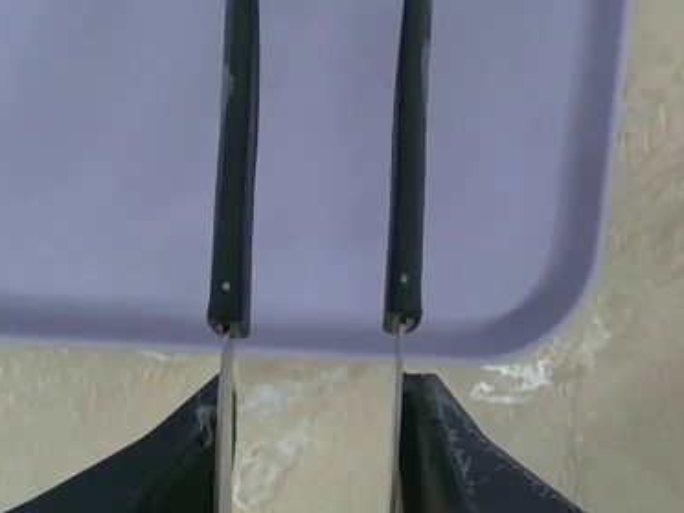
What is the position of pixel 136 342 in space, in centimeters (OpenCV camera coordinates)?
(-5.3, 2.2, 20.7)

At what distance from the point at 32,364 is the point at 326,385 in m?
0.08

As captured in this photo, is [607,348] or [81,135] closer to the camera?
[81,135]

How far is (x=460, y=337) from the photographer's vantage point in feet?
0.73

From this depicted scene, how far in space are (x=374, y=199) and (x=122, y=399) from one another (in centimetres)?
8.8

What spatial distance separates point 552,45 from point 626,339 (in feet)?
0.29

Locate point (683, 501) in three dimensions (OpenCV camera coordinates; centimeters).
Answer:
(10.8, 7.7, 24.3)

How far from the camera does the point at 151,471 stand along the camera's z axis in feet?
0.32

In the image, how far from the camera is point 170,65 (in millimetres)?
205

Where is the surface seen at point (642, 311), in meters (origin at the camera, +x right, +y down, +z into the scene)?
(0.090, 0.016, 0.233)

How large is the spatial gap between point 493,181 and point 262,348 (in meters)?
0.08

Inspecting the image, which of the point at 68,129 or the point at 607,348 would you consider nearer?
the point at 68,129

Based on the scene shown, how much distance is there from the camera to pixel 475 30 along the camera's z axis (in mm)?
213

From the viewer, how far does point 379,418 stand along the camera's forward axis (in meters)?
0.23

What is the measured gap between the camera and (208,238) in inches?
8.34

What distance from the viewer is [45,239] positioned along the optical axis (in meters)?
0.21

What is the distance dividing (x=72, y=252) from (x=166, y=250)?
0.078 ft

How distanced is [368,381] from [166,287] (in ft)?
0.20

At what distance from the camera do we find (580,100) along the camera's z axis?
0.714ft

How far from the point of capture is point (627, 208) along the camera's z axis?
0.23 meters
